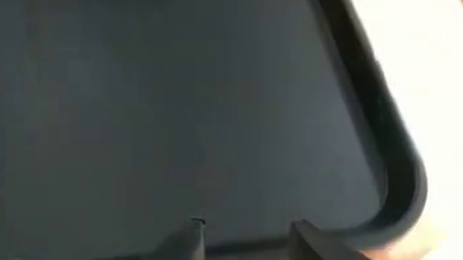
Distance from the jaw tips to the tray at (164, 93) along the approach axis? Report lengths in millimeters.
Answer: 244 millimeters
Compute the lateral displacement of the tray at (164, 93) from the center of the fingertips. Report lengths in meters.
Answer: Left: 0.053 meters
